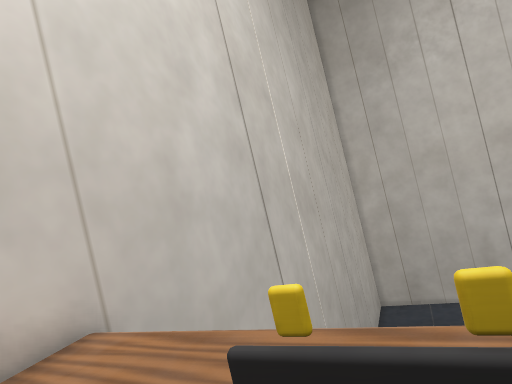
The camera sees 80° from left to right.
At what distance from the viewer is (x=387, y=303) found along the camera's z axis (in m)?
2.119

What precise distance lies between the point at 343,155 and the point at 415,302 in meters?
1.095

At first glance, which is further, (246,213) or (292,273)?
(292,273)

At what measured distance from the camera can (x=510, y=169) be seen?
1.762 meters

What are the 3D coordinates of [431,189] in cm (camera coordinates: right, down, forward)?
(111.5, -1.6, 194.2)

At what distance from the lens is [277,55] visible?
48.05 inches

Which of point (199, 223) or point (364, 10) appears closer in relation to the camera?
point (199, 223)

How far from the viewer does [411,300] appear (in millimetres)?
2051

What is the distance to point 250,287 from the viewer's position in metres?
0.659

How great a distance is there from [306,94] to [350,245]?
83.6 cm

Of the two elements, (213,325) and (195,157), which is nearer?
(213,325)

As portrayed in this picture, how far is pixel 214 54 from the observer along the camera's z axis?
74.5 cm

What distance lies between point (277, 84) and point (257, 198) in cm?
55.3

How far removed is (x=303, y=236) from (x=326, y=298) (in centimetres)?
26.4

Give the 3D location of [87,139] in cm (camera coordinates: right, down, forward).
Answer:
(-21.4, -6.7, 38.8)

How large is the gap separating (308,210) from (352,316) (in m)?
0.597

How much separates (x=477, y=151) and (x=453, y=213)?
394mm

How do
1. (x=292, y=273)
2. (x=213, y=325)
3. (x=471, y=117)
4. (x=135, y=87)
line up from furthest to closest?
(x=471, y=117)
(x=292, y=273)
(x=213, y=325)
(x=135, y=87)

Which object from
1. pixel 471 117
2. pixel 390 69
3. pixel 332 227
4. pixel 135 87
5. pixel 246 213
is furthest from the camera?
pixel 390 69

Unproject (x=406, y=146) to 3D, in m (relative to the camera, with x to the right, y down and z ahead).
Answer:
(0.975, -0.295, 1.980)

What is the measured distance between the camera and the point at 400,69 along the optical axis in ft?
6.414

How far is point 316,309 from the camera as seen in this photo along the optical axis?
0.988 metres

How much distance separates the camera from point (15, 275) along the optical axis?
289 millimetres
